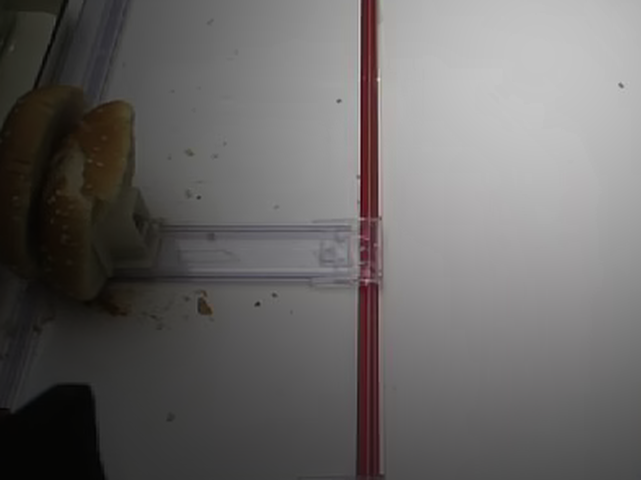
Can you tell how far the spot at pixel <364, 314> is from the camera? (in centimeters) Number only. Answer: 39.0
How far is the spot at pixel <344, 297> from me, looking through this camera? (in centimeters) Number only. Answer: 39.6
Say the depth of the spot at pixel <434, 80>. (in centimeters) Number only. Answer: 48.4
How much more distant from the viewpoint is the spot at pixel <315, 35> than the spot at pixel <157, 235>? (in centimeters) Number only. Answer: 9.7
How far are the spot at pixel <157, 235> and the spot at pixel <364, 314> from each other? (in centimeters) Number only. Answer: 11.4
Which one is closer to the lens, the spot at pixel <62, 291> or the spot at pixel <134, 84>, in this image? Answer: spot at pixel <62, 291>
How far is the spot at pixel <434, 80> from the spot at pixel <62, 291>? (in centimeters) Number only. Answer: 25.0
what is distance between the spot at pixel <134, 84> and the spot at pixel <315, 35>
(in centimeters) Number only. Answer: 11.7
